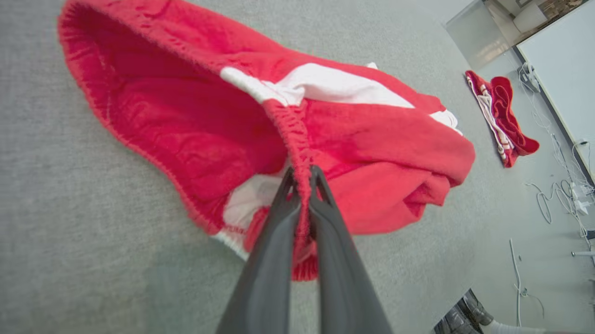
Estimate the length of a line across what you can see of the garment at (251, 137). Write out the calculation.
True size ~ 24.1 cm
Edge pixels: (65, 58), (423, 211)
Size in the image = sqrt((423 - 65)**2 + (211 - 58)**2) = 389 px
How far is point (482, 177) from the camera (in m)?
0.324
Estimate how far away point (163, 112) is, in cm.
12.6
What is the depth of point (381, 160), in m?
0.142
